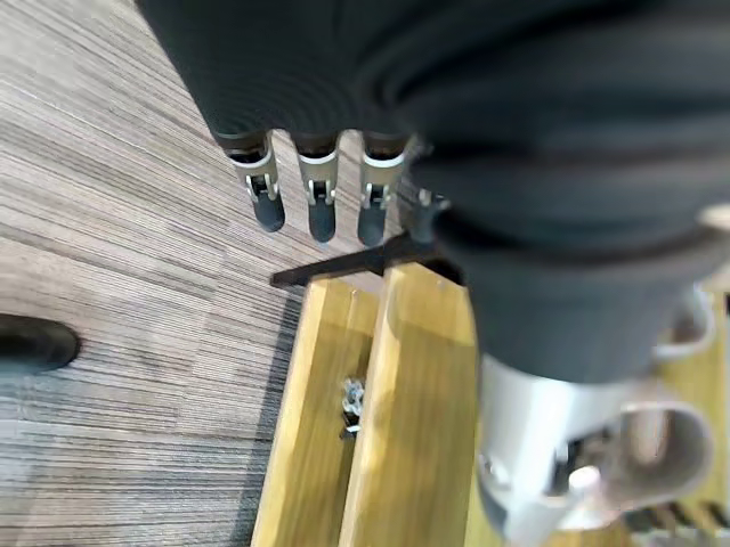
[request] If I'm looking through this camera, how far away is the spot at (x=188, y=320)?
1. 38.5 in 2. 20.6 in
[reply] 2
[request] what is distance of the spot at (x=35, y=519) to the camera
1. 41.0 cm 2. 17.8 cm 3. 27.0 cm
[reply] 1
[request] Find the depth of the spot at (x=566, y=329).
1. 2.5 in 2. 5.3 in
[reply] 1
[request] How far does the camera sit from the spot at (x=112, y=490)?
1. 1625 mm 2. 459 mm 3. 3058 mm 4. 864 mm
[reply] 2
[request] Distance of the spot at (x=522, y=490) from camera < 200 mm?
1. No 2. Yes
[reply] 2
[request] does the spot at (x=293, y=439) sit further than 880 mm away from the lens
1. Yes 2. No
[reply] 2
